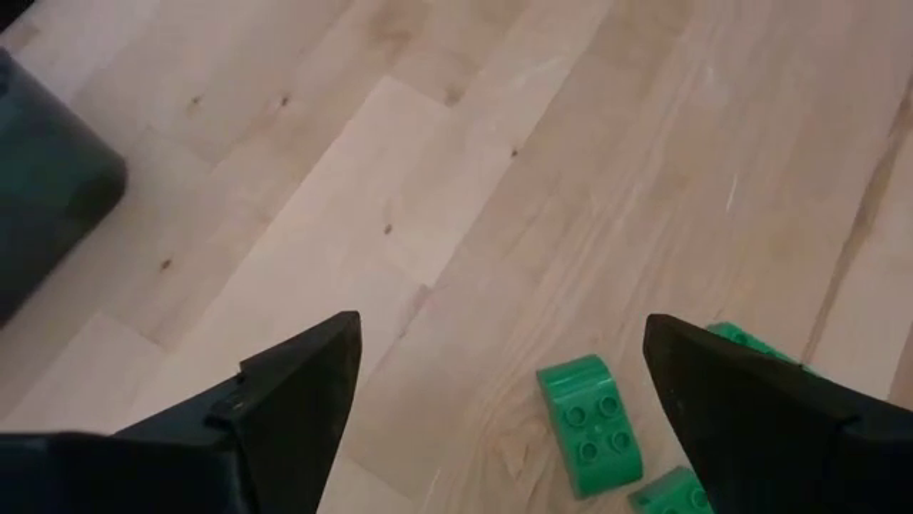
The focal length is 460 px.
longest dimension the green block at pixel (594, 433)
Around 59 millimetres long.
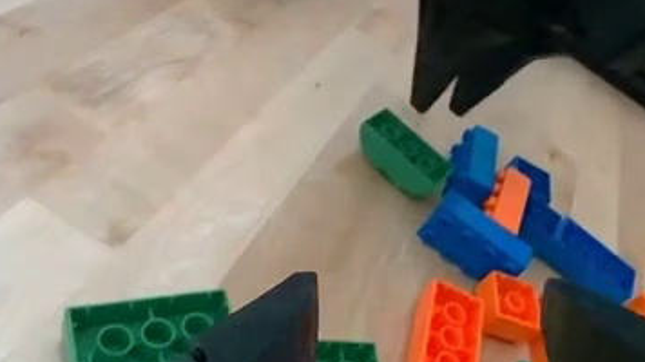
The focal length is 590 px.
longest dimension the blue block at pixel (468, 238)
Around 62 millimetres long.
